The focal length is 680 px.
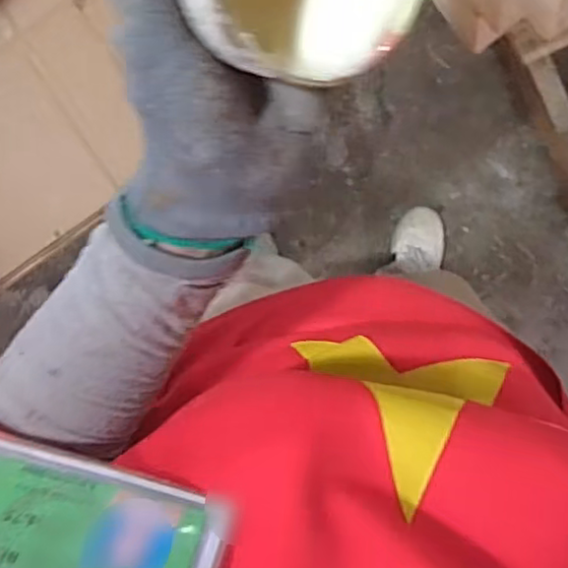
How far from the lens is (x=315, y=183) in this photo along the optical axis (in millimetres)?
1321

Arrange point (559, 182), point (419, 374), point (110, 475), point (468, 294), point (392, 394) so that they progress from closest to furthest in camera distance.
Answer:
point (110, 475) < point (392, 394) < point (419, 374) < point (468, 294) < point (559, 182)

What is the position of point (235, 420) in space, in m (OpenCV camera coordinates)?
(-0.019, 0.055, 0.271)

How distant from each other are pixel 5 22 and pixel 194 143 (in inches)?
14.84

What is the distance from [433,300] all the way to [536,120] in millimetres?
946

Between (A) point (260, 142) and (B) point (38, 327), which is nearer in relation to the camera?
(A) point (260, 142)

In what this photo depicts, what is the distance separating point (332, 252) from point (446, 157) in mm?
285

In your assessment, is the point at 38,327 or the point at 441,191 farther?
the point at 441,191

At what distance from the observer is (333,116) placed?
4.211ft

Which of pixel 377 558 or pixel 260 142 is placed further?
pixel 260 142

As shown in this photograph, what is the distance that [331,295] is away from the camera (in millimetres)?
466

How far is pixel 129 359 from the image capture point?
0.315 meters

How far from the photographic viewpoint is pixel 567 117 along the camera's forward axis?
1.206 metres

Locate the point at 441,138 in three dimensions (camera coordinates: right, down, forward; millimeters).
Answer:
(301, -279, 1295)

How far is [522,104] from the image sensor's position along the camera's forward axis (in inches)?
51.54

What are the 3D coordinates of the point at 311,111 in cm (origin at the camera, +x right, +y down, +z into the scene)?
(1.1, -6.8, 26.7)

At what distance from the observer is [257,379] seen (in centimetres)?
29.8

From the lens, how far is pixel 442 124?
4.285ft

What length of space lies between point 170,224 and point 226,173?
1.28 inches

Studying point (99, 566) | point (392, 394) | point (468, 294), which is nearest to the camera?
point (99, 566)

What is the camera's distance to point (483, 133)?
1.311 metres

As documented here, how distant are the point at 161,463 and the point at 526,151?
1214mm

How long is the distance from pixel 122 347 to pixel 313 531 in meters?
0.129
